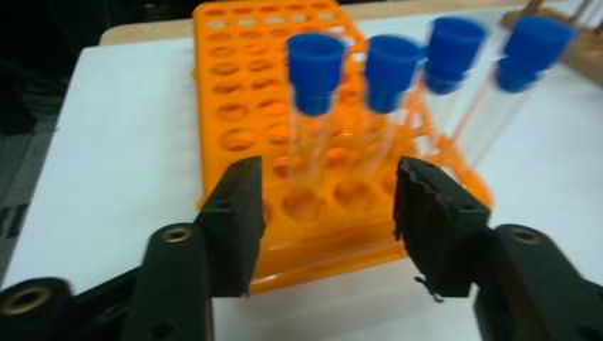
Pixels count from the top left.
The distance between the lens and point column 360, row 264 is 5.8 inches.
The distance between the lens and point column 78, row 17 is 42.2 inches.
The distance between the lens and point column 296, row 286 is 6.1 inches.
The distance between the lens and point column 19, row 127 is 42.9 inches.
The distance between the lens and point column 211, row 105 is 6.7 inches.
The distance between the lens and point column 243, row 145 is 6.0 inches.
